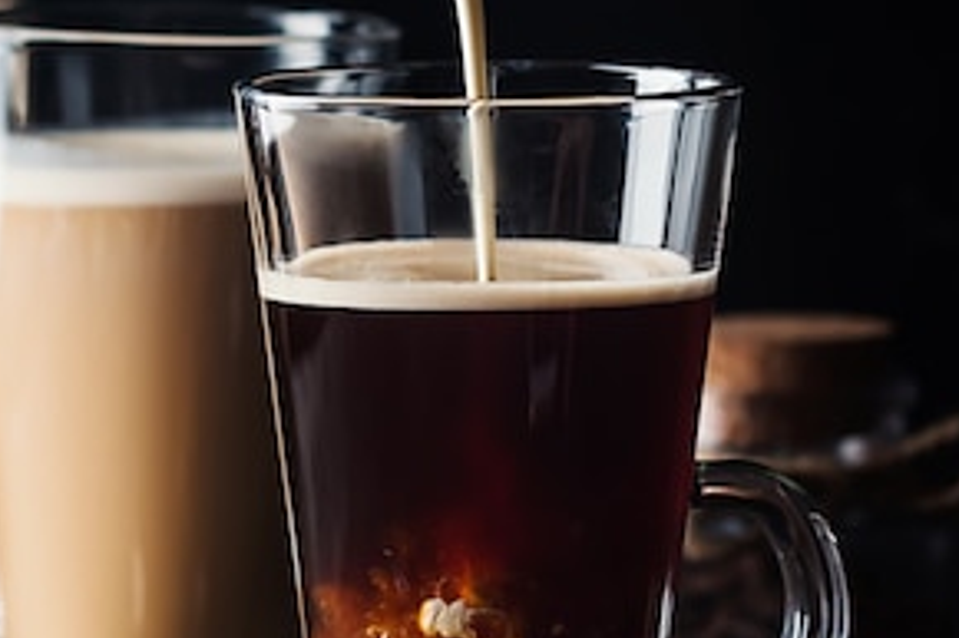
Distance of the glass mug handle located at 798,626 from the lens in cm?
83.6 centimetres

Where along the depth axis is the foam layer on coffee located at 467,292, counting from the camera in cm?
79.9 centimetres

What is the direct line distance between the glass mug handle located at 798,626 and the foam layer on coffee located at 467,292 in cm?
8.4 centimetres

